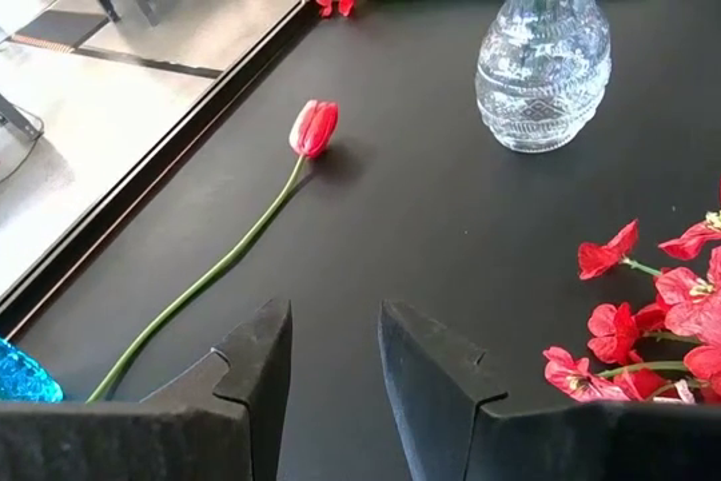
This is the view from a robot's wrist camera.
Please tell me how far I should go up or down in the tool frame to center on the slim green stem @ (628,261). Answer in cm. 2.3 centimetres down
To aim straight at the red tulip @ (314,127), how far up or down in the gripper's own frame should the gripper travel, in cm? 2.6 centimetres up
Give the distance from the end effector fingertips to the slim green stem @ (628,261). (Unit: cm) around 17.9 centimetres
